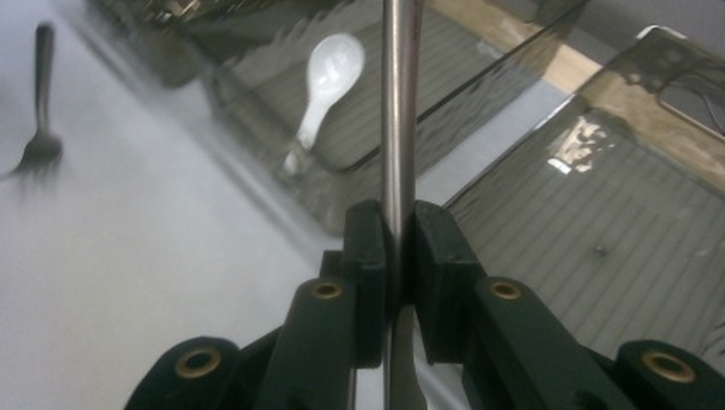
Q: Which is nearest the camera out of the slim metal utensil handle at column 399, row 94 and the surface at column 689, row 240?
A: The slim metal utensil handle at column 399, row 94
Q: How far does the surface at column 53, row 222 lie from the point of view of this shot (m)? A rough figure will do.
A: 0.23 metres
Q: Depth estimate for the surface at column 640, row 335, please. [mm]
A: 223 millimetres
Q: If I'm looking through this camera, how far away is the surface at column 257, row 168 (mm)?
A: 265 millimetres
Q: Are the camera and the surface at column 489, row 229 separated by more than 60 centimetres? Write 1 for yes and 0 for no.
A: 0
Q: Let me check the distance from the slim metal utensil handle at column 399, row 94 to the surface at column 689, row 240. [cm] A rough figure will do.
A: 29 centimetres
